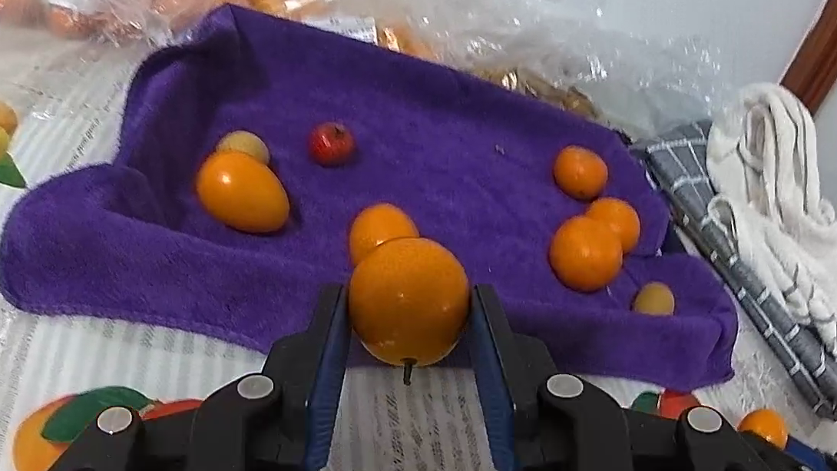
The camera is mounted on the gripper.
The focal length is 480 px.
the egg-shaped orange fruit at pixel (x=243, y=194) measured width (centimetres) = 3.0
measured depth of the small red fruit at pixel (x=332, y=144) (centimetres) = 24.4
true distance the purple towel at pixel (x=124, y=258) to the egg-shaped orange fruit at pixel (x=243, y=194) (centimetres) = 5.9
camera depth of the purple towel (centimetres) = 13.7
